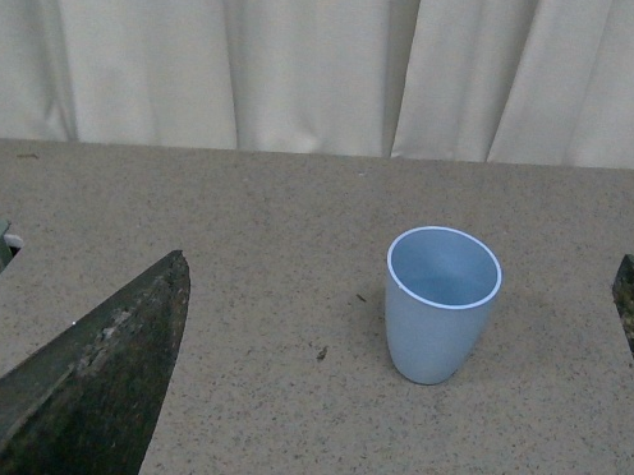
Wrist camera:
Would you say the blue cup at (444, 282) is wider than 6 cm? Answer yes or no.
Yes

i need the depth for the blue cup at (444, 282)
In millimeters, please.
About 404 mm

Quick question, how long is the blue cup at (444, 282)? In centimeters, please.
About 11.3 cm

